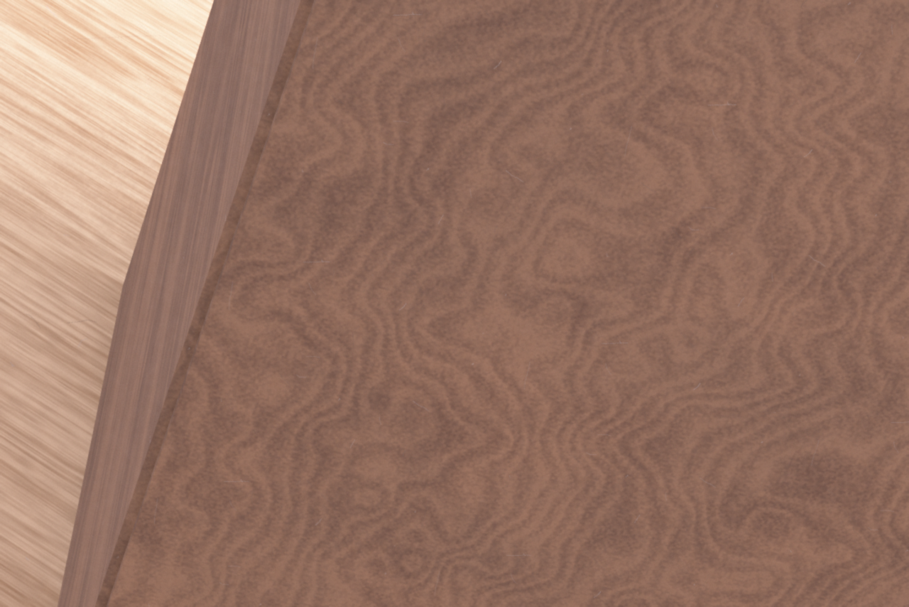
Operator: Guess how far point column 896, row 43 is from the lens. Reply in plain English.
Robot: Relative to the camera, point column 896, row 43 sits at a depth of 886 mm.
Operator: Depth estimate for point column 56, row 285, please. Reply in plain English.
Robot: The z-distance from the camera to point column 56, row 285 is 1372 mm.
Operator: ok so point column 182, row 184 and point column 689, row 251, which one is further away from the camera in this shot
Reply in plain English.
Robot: Ranking point column 182, row 184 and point column 689, row 251 by depth, the farther comes out as point column 182, row 184.
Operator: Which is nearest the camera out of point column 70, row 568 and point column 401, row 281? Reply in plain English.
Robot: Of point column 401, row 281 and point column 70, row 568, the one nearer the lens is point column 401, row 281.
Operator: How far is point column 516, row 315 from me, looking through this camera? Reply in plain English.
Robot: Looking through the camera, point column 516, row 315 is about 953 mm away.
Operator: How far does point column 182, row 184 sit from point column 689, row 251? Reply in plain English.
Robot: Point column 689, row 251 and point column 182, row 184 sit about 295 mm from each other.
